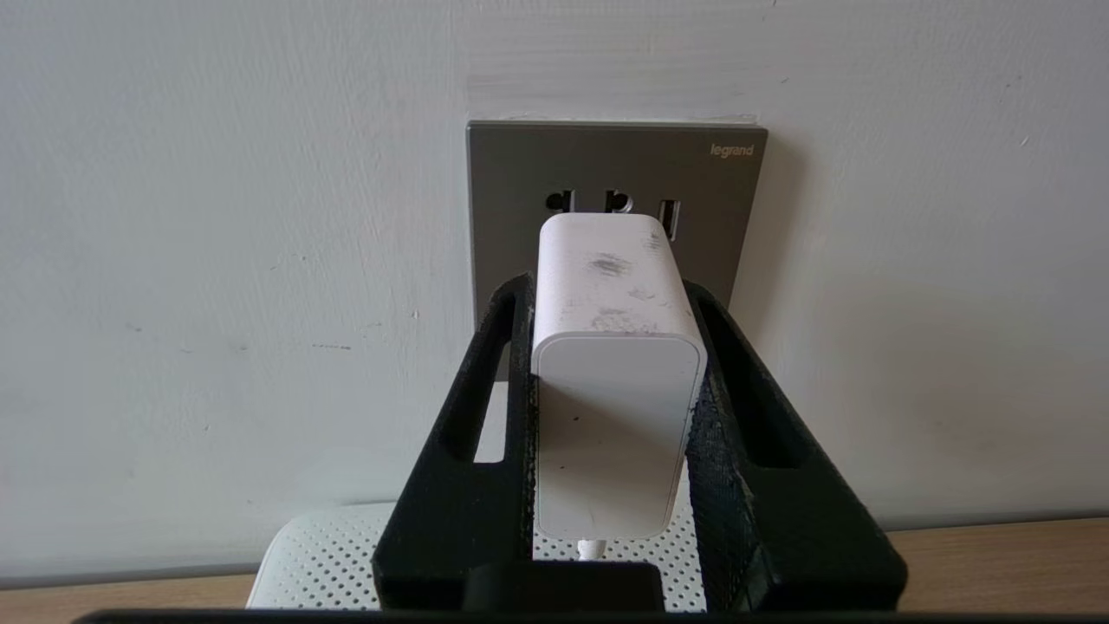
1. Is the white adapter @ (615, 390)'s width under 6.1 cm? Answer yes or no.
Yes
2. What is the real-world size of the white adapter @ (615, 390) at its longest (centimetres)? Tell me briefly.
close to 7.2 cm
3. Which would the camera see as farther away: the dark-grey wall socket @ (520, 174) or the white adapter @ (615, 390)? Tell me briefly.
the dark-grey wall socket
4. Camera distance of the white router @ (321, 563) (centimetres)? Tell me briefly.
21.5 cm.
